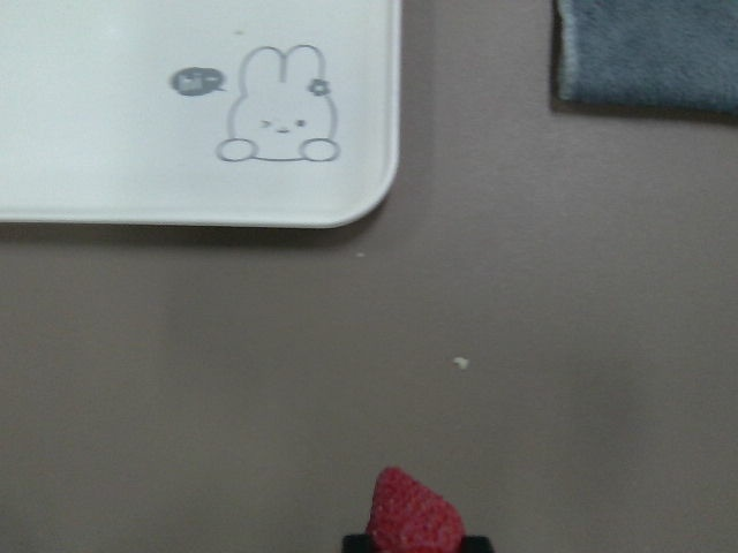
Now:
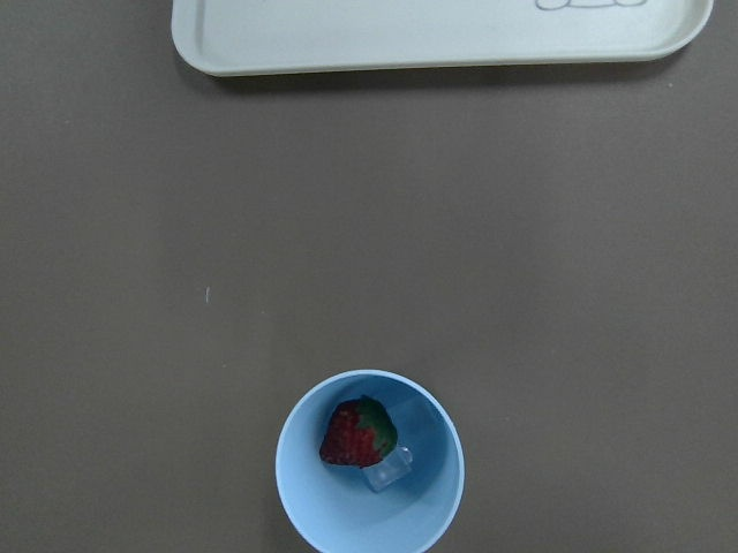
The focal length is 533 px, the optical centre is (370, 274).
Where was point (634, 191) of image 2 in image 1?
[310, 383]
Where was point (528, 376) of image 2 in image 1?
out of view
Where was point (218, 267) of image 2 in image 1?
out of view
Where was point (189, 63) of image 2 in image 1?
out of view
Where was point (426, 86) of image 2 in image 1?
[90, 244]
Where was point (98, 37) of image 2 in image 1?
out of view
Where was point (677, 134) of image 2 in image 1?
[361, 314]
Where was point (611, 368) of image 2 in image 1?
out of view
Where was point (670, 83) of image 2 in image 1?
[357, 253]
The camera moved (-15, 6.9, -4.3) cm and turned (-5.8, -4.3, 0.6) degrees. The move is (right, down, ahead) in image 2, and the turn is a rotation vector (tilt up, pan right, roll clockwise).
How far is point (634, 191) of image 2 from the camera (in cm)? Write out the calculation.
In image 1: (310, 383)
Lens distortion: small
Corrected for the turn = (310, 383) rotated by (5.8, 4.3, -0.6) degrees = (352, 328)
Parallax in x = 352 - 634 = -282 px
Pixels from centre = 352 - 370 = -18 px
Depth = (focal length · move right - pixels from centre · move ahead) / parallax = (533 · (-15) - (-18) · (-4.3)) / (-282) = (-7995 - 77.4) / (-282) = -8072.4 / (-282) = 28.6 cm
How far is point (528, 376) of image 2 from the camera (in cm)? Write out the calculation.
In image 1: out of view, so can't triangulate
Depth by eye ≈ 28.6 cm
